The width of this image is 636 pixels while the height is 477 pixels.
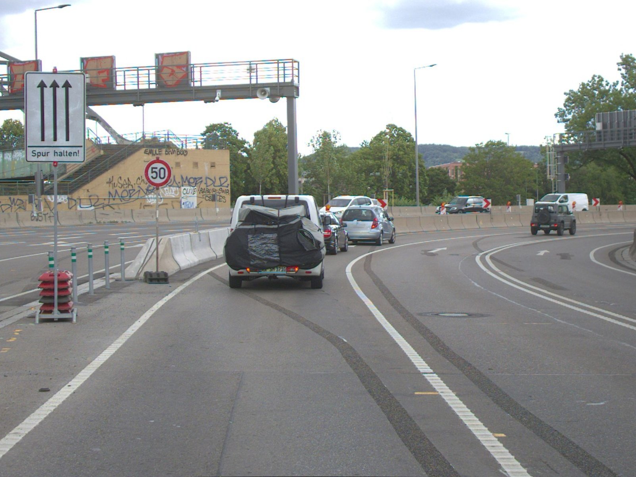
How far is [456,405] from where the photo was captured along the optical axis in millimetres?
11334

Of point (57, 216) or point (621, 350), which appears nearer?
point (621, 350)

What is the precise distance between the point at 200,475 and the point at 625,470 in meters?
2.63

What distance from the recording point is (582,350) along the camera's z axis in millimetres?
16128

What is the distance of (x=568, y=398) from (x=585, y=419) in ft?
4.28

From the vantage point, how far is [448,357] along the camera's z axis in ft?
50.0

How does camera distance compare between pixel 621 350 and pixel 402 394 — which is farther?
pixel 621 350

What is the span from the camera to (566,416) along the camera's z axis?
10779 millimetres

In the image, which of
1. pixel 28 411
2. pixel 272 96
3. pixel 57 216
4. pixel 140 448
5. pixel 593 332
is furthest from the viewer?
pixel 57 216

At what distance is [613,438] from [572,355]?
5.73 m

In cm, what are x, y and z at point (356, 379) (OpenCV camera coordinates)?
(36, 134, 1304)

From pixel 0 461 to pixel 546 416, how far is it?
4.41 meters

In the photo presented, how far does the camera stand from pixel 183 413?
10.7 m

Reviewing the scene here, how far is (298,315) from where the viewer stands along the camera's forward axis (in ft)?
67.9

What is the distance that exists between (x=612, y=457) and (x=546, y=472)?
0.78 m

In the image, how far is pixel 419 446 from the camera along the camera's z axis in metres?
9.39

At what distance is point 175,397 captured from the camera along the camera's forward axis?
11665 millimetres

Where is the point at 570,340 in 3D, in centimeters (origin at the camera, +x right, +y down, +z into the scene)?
(320, 129, 1737)

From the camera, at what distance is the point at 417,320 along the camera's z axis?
2007 centimetres

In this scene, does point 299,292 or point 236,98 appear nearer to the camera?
point 299,292

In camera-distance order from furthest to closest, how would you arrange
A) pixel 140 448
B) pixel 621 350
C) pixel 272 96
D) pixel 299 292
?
pixel 272 96
pixel 299 292
pixel 621 350
pixel 140 448

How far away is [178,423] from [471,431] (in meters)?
2.18

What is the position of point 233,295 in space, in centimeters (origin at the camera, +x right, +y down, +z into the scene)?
(-158, 106, 2555)
